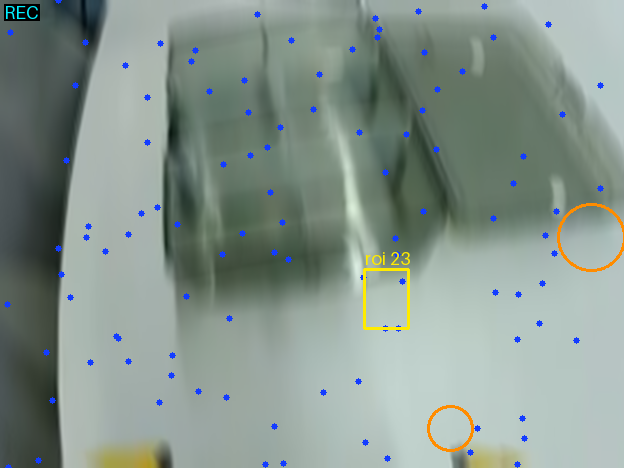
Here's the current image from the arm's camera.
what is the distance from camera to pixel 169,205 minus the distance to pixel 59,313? approximately -3.6 cm
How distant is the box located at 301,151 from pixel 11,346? approximately 17.4 cm
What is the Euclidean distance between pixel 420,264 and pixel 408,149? approximately 5.4 cm
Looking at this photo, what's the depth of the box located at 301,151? approximately 20.4 cm
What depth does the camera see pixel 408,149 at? approximately 20.8 cm
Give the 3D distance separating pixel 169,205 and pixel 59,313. approximately 10.1 cm
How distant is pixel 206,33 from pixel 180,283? approximately 14.6 cm
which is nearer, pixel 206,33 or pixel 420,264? pixel 420,264
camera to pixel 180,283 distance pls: approximately 21.5 cm
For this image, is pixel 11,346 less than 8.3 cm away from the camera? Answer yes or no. no
